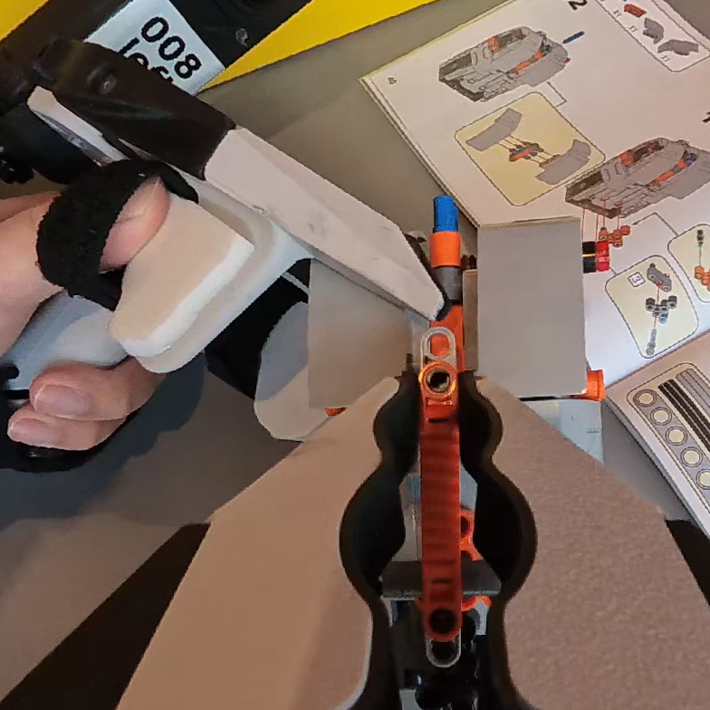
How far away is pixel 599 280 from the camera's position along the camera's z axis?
0.789 feet

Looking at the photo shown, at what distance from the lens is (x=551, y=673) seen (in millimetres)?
69

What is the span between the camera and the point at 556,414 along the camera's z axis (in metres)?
0.155

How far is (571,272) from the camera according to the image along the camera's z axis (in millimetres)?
161

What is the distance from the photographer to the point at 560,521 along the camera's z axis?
0.298ft

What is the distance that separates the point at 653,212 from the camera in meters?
0.250

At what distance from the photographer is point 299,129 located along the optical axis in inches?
13.03

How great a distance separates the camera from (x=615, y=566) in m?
0.082
